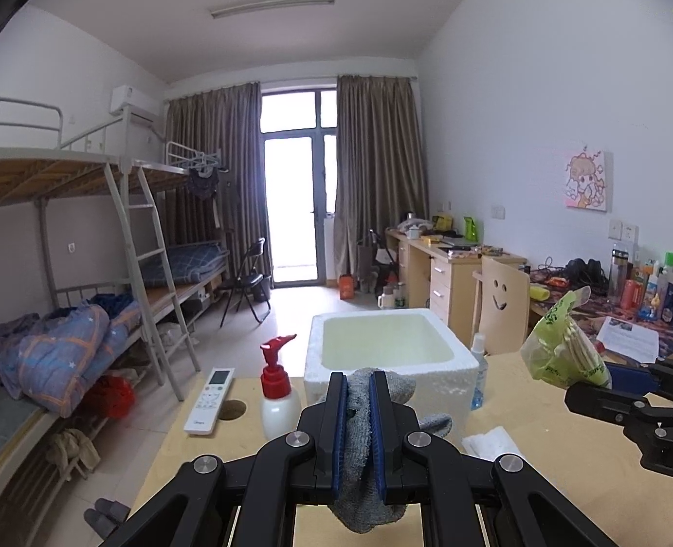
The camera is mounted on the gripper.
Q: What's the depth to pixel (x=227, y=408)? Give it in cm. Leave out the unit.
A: 44.3
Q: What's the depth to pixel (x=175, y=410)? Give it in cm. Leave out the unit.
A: 143.7
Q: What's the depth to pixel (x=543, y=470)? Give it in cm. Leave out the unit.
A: 25.4
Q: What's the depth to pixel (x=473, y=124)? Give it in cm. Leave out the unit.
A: 214.8
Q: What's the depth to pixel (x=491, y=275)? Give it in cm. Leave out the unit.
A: 110.5
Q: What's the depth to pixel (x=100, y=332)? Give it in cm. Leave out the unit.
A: 107.3
